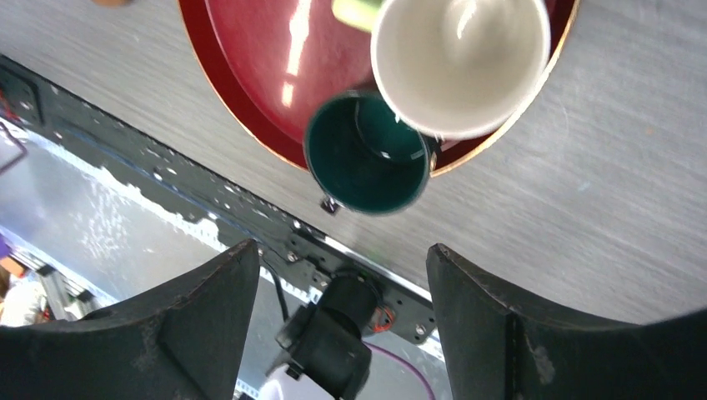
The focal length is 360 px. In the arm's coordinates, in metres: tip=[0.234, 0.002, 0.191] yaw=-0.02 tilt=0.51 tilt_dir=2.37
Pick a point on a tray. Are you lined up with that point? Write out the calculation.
Tray: pixel (283, 57)
Where the gripper would land: (429, 119)
Offset right in the picture ≈ -0.133 m
Offset up in the picture ≈ 0.040 m
Picture right, in the arm's axes = (cos(yaw), sin(yaw)) = (cos(-0.02), sin(-0.02)) = (1.000, -0.020)
Picture up, in the arm's axes = (-sin(yaw), cos(yaw)) = (0.020, 1.000)
Move = offset right * picture right + offset up * picture up = -0.133 * (1.000, -0.020) + 0.040 * (0.020, 1.000) = (-0.132, 0.043) m
Target = tip + move = (0.234, 0.002) + (-0.132, 0.043) = (0.102, 0.045) m
Length of the move = sqrt((-0.132)^2 + 0.043^2) = 0.139 m
Lined up (within 0.02 m)? 0.139 >= 0.02, so no
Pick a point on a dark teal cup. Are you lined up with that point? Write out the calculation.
Dark teal cup: pixel (372, 157)
Where the gripper would land: (429, 119)
Offset right in the picture ≈ -0.042 m
Offset up in the picture ≈ -0.034 m
Picture right, in the arm's axes = (cos(yaw), sin(yaw)) = (cos(-0.02), sin(-0.02)) = (1.000, -0.020)
Picture up, in the arm's axes = (-sin(yaw), cos(yaw)) = (0.020, 1.000)
Move = offset right * picture right + offset up * picture up = -0.042 * (1.000, -0.020) + (-0.034) * (0.020, 1.000) = (-0.043, -0.033) m
Target = tip + move = (0.234, 0.002) + (-0.043, -0.033) = (0.191, -0.031) m
Length of the move = sqrt((-0.043)^2 + (-0.033)^2) = 0.054 m
Lined up (within 0.02 m)? 0.054 >= 0.02, so no
